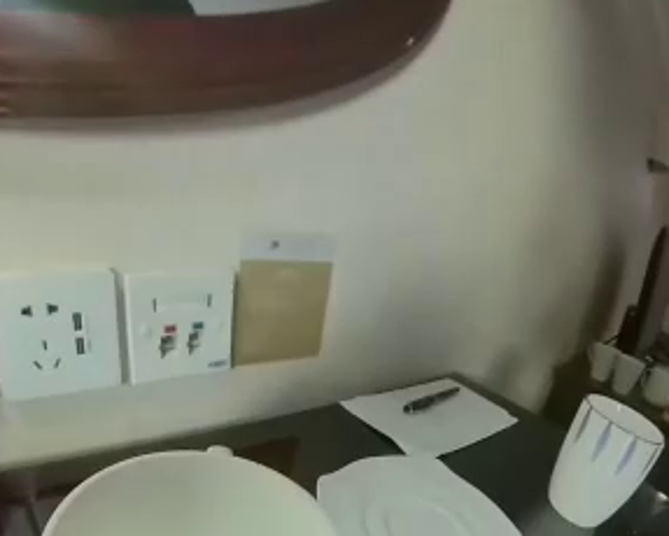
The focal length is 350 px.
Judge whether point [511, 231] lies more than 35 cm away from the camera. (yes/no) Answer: yes
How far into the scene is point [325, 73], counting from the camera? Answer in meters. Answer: about 0.291 m
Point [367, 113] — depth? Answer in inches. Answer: about 14.1 in
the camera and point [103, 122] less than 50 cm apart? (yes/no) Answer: yes
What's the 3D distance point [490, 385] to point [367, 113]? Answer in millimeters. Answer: about 568 mm
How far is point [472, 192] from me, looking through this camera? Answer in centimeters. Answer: about 50.1 cm
